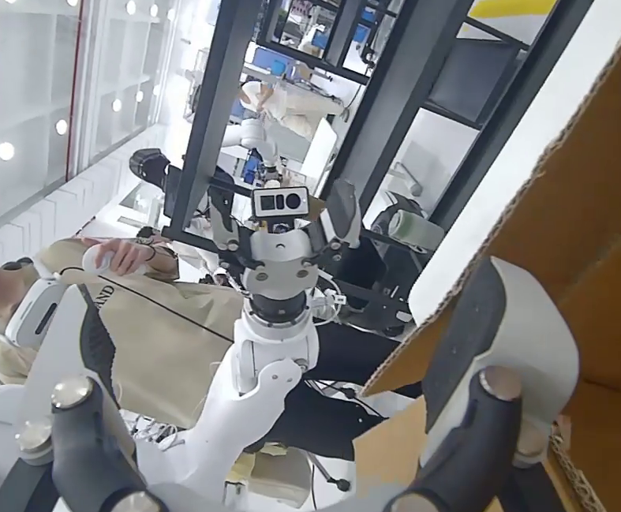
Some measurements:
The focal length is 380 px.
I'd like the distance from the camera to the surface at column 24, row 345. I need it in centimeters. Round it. Around 74cm
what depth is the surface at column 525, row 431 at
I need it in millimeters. Around 78mm
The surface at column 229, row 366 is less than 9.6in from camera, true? No
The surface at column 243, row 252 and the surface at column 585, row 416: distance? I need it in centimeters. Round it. Around 27cm
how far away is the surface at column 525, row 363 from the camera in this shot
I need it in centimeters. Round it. Around 8cm
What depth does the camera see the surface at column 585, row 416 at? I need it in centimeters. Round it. Around 23cm
